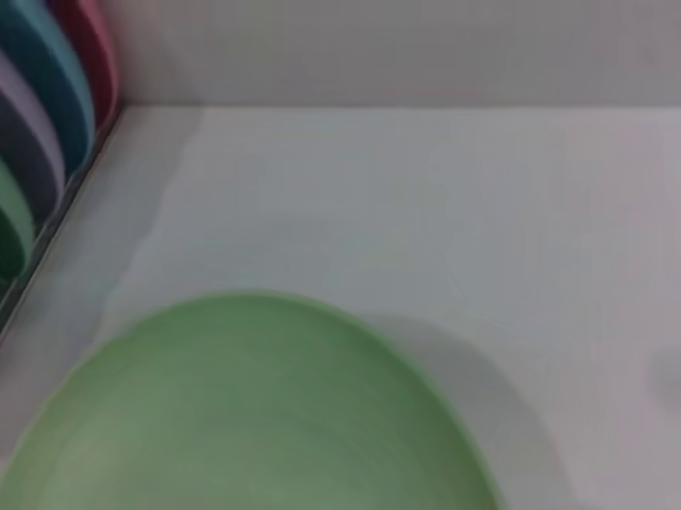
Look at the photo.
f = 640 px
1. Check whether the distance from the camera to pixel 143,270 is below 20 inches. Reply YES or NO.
YES
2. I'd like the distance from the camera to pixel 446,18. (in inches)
13.2 inches
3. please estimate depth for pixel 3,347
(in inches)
14.3 inches
